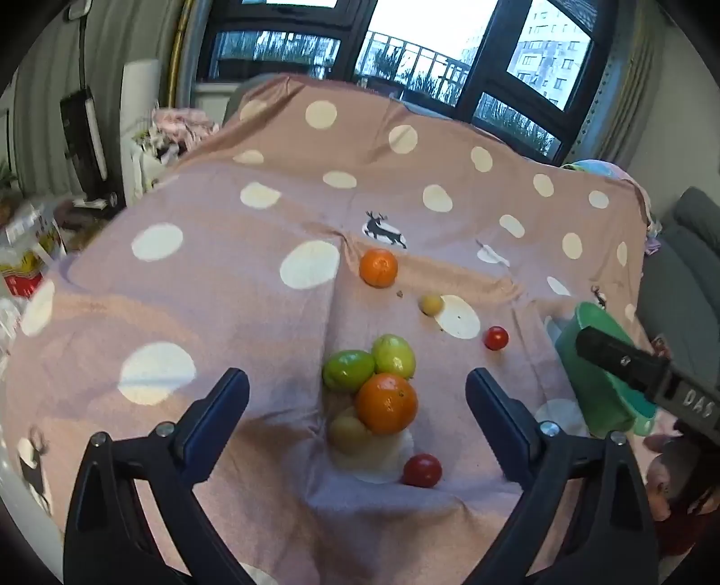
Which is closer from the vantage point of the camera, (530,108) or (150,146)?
(150,146)

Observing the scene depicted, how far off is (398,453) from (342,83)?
2.146 ft

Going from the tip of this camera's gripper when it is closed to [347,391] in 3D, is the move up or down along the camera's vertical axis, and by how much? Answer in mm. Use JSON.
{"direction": "down", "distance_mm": 33}

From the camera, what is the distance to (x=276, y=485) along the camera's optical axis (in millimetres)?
119

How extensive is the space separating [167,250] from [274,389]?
0.696ft

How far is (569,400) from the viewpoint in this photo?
20.4 cm

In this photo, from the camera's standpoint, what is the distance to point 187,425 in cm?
6.5

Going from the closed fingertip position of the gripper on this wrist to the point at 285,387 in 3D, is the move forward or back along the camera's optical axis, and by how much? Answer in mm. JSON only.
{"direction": "forward", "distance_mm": 33}

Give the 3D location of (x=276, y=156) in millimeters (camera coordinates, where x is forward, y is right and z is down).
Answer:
(490, -171, -279)

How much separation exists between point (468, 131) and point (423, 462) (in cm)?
64.4

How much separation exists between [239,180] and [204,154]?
0.584 feet

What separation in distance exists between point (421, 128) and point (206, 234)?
1.595 feet

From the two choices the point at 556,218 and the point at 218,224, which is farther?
the point at 556,218

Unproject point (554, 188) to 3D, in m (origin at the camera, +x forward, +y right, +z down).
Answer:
(0.534, 0.488, -0.268)

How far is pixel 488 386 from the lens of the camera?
88 millimetres

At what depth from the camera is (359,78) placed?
0.974 metres

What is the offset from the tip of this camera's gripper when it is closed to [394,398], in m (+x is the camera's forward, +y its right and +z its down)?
(0.041, 0.022, 0.033)

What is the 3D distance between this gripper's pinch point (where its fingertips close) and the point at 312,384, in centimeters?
6.0

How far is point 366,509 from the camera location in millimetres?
117

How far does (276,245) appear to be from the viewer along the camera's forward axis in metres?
0.283

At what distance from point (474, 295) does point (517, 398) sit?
145 mm

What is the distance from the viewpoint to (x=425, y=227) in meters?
0.420

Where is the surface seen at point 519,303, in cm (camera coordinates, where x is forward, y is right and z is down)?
(30.8, 20.0, 1.1)

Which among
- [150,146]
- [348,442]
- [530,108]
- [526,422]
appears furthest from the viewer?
[530,108]

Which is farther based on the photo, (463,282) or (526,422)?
(463,282)

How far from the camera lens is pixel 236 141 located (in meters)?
0.473

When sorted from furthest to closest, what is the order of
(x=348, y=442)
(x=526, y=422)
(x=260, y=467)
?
(x=348, y=442) > (x=260, y=467) > (x=526, y=422)
